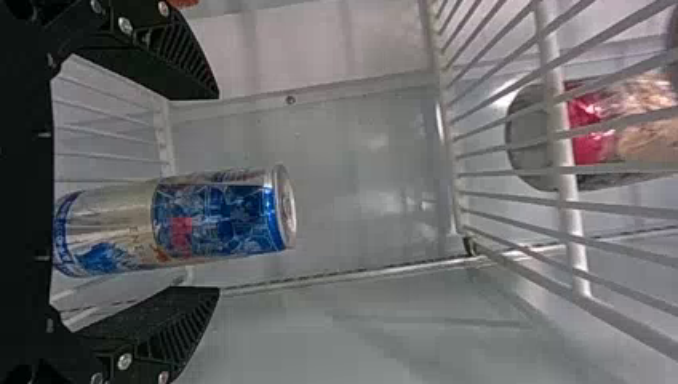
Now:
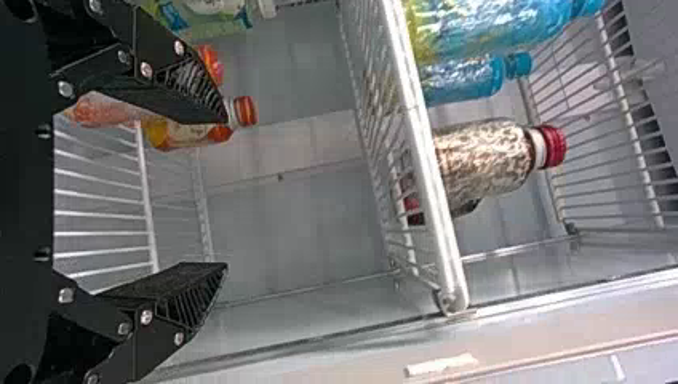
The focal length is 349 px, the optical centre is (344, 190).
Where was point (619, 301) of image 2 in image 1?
out of view
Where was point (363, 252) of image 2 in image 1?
[420, 222]
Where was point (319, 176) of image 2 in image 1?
[354, 99]
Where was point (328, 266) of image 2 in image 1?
[363, 242]
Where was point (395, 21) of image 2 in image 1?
out of view
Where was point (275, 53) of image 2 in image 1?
out of view
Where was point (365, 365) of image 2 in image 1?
out of view
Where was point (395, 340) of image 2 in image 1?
out of view
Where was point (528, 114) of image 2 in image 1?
out of view
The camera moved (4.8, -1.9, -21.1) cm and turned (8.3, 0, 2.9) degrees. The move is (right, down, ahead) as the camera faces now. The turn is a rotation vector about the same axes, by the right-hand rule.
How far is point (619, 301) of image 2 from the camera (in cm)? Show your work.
Match in image 1: out of view, so can't triangulate
Depth ≈ 22.6 cm
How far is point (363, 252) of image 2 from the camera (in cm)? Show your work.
Match in image 1: (420, 222)
Lens distortion: small
With the camera's turn undone = (420, 222) rotated by (-8.3, 0, -2.9) degrees = (425, 270)
Disparity in x = 425 − 363 = 62 px
Pixels from centre = 425 − 344 = 81 px
Depth = (focal length × move right − pixels from centre × move ahead) ÷ disparity = (349 × 4.8 − 81 × (-21.1)) ÷ 62 = (1675.2 − (-1709.1)) ÷ 62 = 3384.3 ÷ 62 = 54.6 cm
